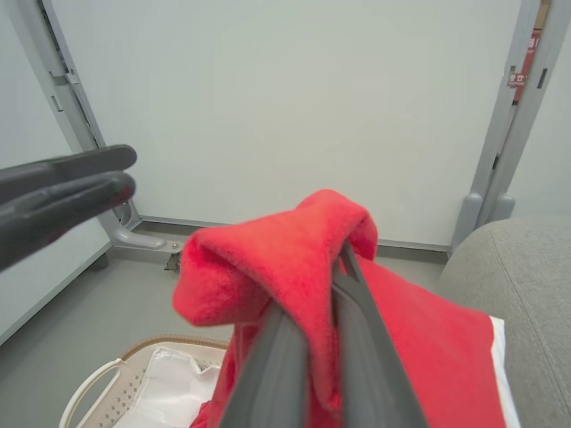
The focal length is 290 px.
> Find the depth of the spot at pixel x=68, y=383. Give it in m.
0.607 m
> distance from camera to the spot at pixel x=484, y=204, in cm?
63.2 cm
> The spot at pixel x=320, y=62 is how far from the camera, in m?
0.571 m
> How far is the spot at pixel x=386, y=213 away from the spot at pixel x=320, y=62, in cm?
37.9 cm
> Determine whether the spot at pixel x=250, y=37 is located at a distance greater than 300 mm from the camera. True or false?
True
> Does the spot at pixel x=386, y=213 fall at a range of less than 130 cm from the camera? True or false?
True
